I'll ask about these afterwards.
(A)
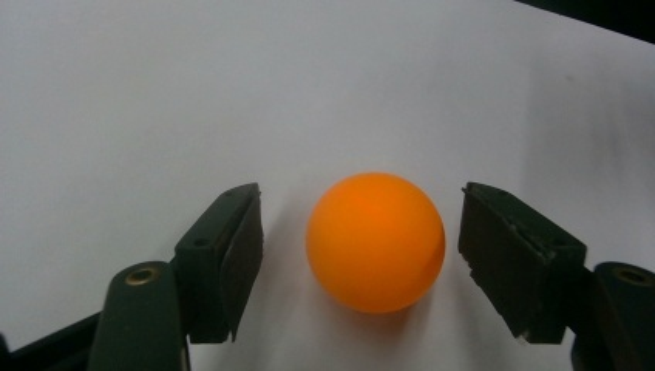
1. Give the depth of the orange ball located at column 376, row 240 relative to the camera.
approximately 3.2 in
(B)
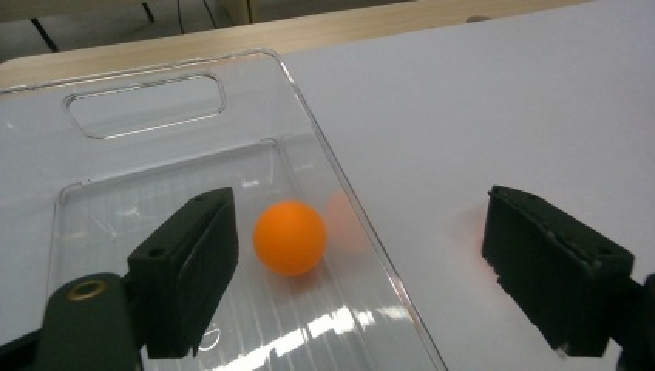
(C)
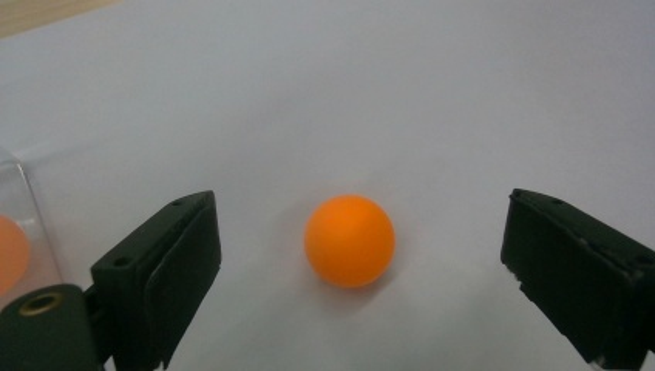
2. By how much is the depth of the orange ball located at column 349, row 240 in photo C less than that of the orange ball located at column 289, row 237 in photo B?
1.5 in
